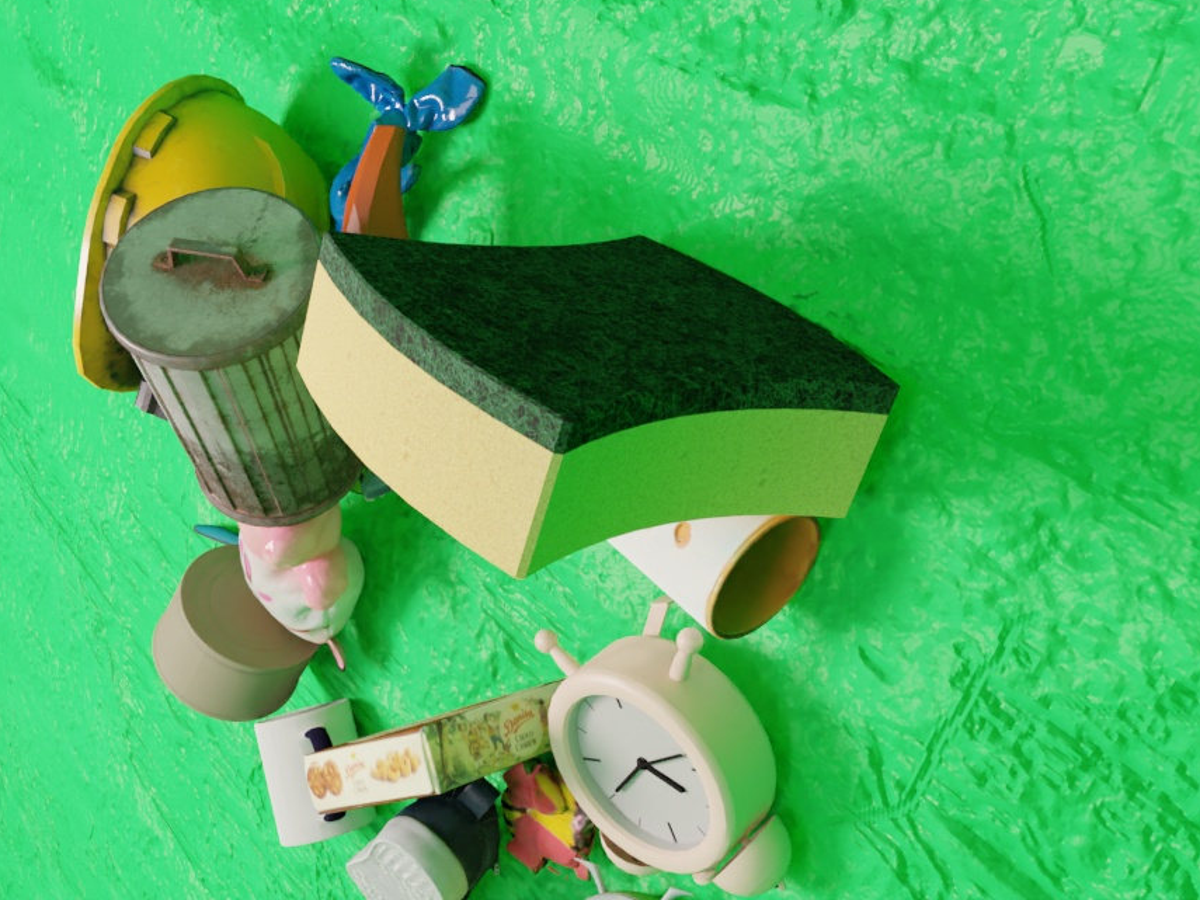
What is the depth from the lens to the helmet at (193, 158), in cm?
97.3
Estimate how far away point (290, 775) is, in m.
0.981
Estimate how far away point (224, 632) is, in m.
1.020
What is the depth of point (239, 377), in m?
0.737
